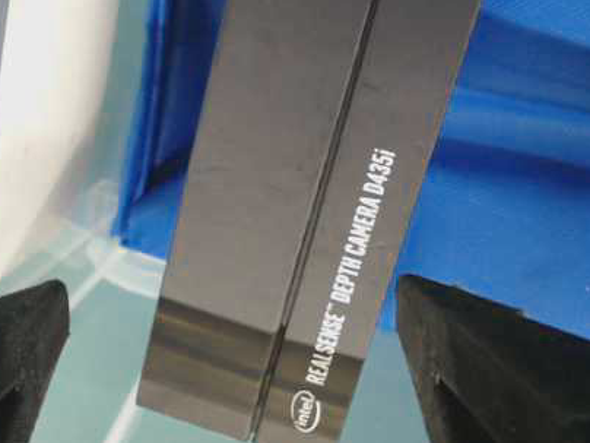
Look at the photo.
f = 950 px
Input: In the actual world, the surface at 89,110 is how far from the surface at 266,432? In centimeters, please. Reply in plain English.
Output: Straight-line distance, the surface at 89,110 to the surface at 266,432: 9.9 centimeters.
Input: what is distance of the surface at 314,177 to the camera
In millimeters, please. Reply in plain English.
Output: From where the picture was taken, the surface at 314,177 is about 215 millimeters away.
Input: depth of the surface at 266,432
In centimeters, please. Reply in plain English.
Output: The distance from the camera to the surface at 266,432 is 23.8 centimeters.
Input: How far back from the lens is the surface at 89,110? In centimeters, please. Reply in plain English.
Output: Seen from the camera, the surface at 89,110 lies at a depth of 25.8 centimeters.
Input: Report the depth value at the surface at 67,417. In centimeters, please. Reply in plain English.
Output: The surface at 67,417 appears at a camera distance of 26.7 centimeters.
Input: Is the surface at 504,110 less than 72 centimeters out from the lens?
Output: Yes
